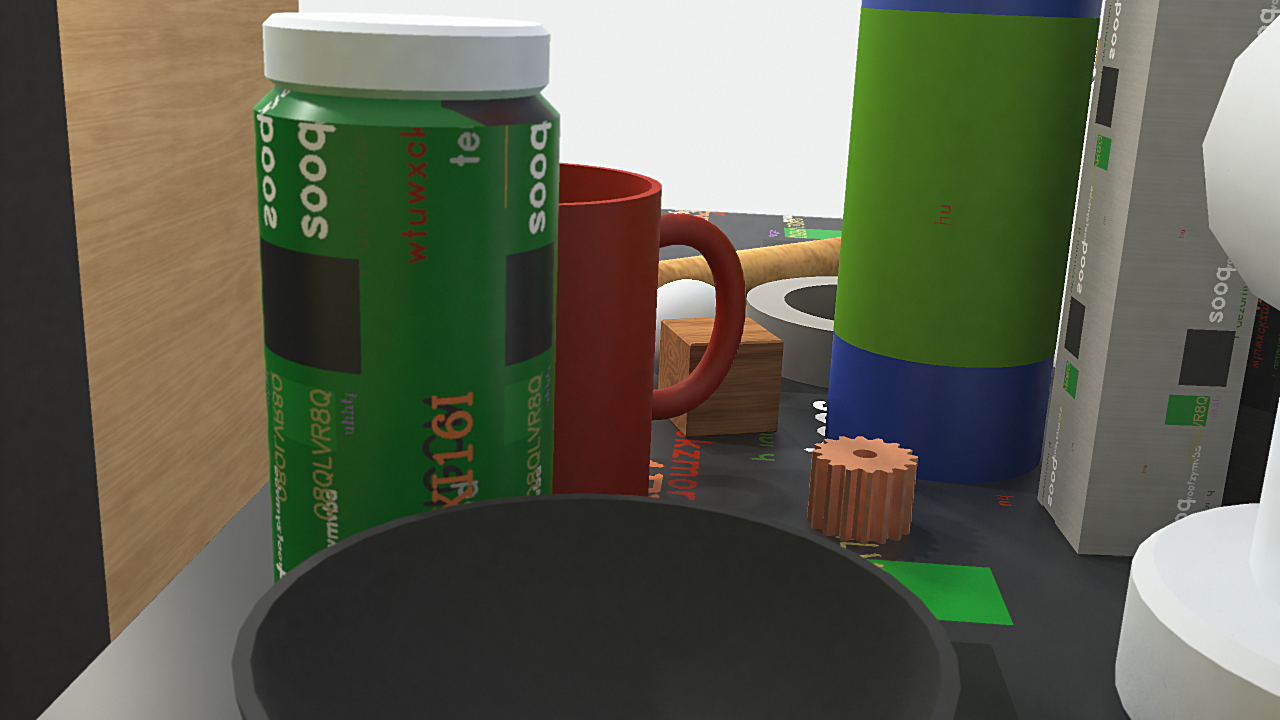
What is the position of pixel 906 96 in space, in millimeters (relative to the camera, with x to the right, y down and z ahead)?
(83, -82, 402)

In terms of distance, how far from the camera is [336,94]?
265 mm

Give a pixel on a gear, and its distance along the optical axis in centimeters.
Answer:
[862, 489], 37.4 centimeters

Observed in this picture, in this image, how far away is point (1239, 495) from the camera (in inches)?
15.50

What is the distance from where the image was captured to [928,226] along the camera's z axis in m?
0.407

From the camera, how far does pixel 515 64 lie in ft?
0.893

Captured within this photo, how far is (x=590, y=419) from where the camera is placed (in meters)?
0.363

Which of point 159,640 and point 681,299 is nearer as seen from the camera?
point 159,640

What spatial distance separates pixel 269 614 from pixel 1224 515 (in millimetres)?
227

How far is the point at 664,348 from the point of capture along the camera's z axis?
0.478 meters

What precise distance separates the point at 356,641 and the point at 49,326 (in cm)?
79.1

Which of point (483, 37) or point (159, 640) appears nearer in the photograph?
point (483, 37)

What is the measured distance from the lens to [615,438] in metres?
0.372

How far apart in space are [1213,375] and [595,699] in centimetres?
20.1

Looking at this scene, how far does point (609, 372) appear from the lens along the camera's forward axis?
0.363m

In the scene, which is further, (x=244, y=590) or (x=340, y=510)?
(x=244, y=590)

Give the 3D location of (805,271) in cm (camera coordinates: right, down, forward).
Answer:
(8.6, -4.6, 67.3)

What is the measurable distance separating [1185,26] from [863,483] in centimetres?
14.9
